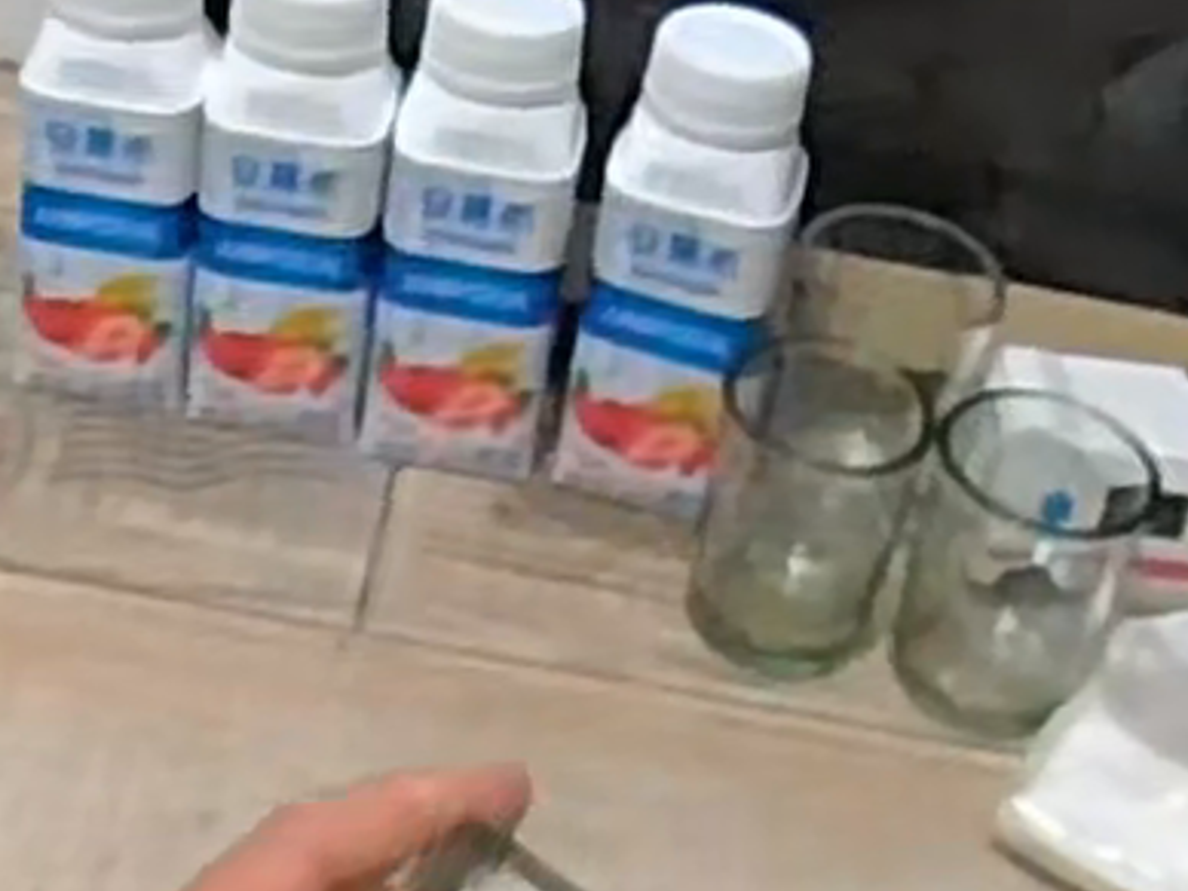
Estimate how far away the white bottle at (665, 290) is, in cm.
57.9
